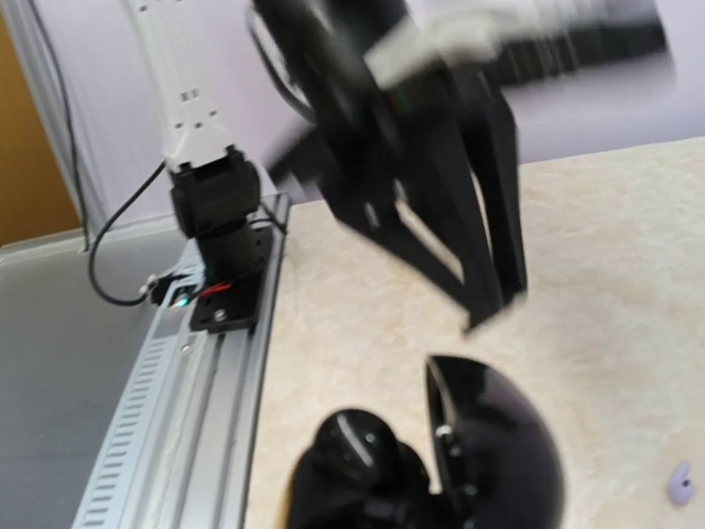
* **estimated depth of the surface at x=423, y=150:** 18.8cm
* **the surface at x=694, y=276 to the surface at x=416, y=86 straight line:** 41.9cm
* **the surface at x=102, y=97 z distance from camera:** 72.4cm
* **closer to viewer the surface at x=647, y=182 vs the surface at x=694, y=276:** the surface at x=694, y=276
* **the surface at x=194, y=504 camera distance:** 36.6cm
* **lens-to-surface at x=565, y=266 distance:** 52.5cm
